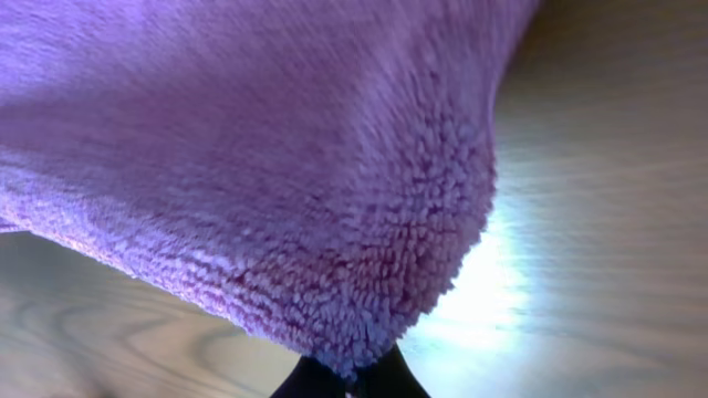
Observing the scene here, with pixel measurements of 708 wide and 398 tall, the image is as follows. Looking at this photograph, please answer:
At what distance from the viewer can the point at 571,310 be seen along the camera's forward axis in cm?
13.2

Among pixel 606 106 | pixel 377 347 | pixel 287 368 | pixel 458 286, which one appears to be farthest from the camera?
pixel 287 368

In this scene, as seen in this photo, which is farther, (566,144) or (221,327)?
(221,327)

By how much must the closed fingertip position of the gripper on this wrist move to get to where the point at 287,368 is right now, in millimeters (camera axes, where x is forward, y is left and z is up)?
(131, 40, -73)

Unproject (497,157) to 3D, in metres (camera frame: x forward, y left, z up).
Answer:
(0.119, -0.049, 0.013)

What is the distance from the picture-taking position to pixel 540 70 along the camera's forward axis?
0.338 ft

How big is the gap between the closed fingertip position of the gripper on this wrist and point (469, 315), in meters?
0.078

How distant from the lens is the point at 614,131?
0.102 m

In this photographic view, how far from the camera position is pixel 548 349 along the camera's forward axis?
0.144m

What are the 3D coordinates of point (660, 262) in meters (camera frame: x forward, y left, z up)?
(0.113, -0.099, -0.021)

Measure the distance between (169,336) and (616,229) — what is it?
0.288m

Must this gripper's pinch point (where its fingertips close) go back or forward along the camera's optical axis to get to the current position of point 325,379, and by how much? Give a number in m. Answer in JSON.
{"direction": "back", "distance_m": 0.038}

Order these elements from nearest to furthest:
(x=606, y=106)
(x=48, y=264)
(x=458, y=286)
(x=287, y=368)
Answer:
1. (x=606, y=106)
2. (x=458, y=286)
3. (x=287, y=368)
4. (x=48, y=264)

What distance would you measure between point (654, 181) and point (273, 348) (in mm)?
205

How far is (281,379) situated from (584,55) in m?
0.236

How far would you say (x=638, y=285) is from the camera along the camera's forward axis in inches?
4.67

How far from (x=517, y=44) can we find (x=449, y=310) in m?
0.106

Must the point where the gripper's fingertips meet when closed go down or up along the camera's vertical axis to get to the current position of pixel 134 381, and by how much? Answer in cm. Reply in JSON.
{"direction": "down", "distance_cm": 14.4}

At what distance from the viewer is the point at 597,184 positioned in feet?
0.361

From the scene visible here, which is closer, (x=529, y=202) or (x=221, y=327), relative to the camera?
(x=529, y=202)

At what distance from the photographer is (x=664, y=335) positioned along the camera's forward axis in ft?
0.402

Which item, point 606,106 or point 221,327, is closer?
point 606,106

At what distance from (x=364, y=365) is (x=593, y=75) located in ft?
0.320

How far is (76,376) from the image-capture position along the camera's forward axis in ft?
1.337

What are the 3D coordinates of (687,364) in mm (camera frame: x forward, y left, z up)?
(124, -117, -58)

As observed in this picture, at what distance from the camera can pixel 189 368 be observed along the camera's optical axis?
0.281 metres

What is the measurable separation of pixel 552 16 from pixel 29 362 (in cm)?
64.5
